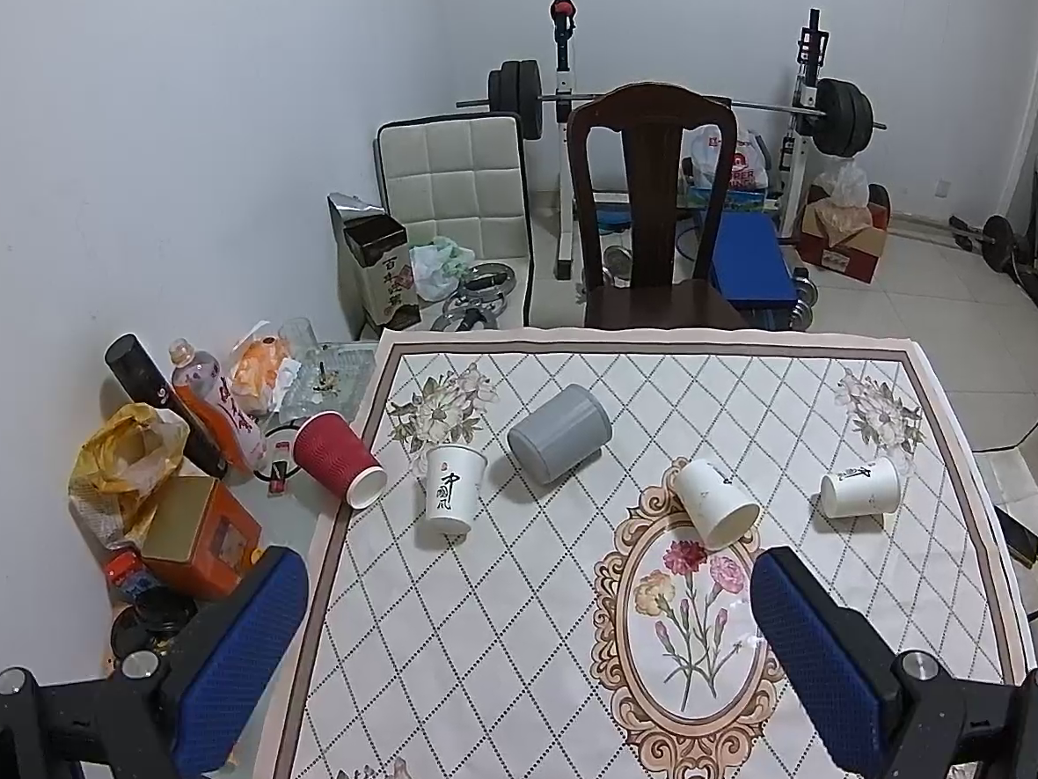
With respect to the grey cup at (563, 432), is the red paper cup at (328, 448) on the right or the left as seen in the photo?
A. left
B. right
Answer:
A
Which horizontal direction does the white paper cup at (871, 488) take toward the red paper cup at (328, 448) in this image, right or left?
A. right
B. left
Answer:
B
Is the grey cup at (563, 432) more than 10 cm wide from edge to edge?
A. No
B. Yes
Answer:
A
